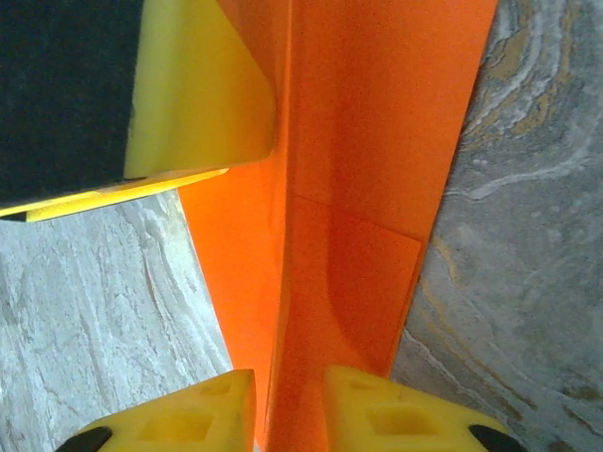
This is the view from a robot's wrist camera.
Q1. up or down in the picture so the gripper points at the orange paper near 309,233
A1. up

Q2. How much does the wrist need to advance for the fingertips to be even with the orange paper in centimeters? A rough figure will do. Just the number.
A2. 2

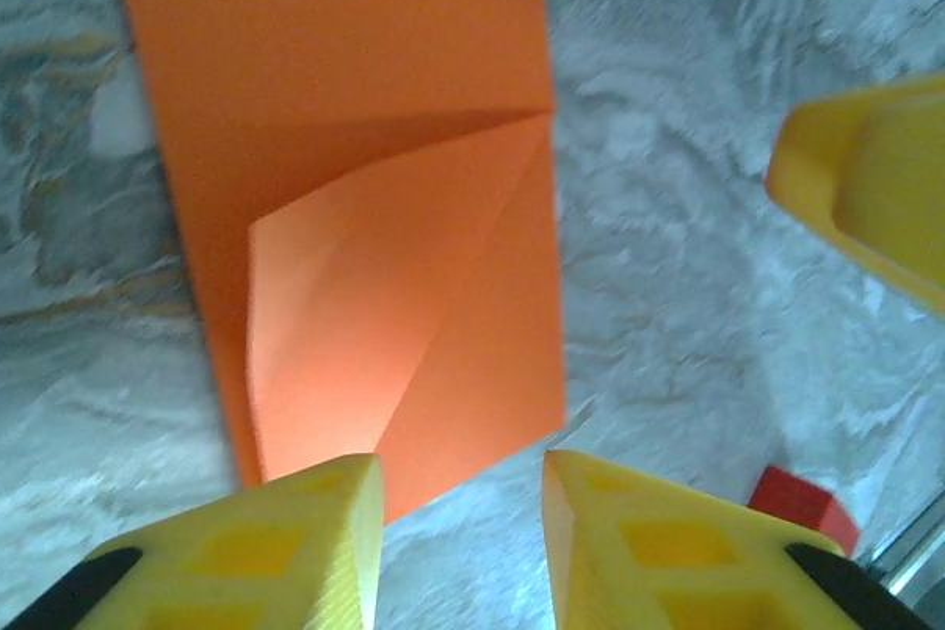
Q3. up or down in the picture so the gripper points at the orange sheet near 340,33
A3. up

Q4. How much does the wrist need to advance for the fingertips to be even with the orange sheet near 340,33 in centimeters? A rough figure will do. Just the number.
A4. 6

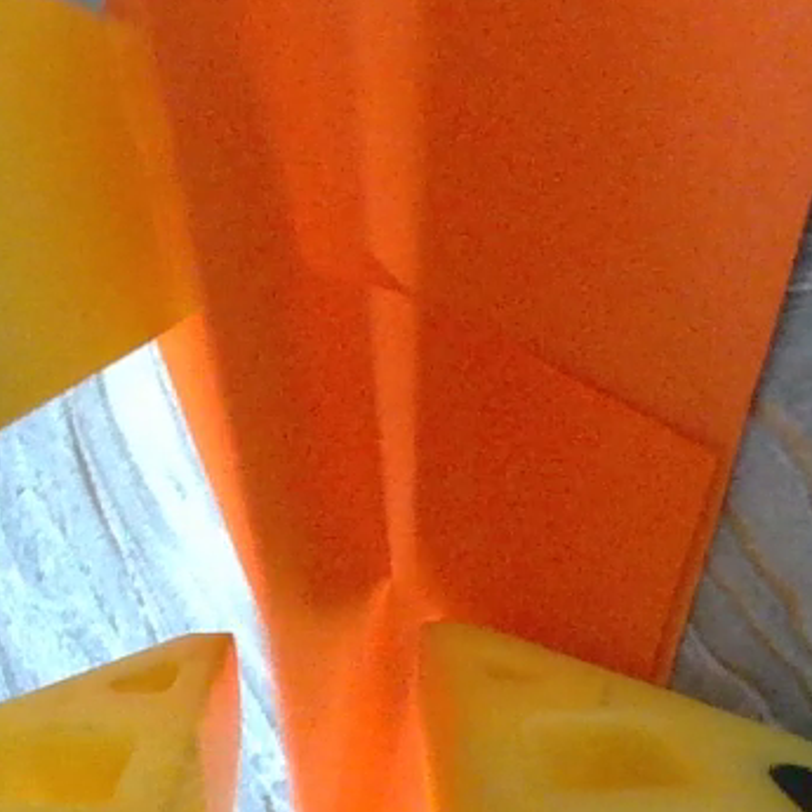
Q5. up or down in the picture so the gripper points at the orange paper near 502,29
A5. up

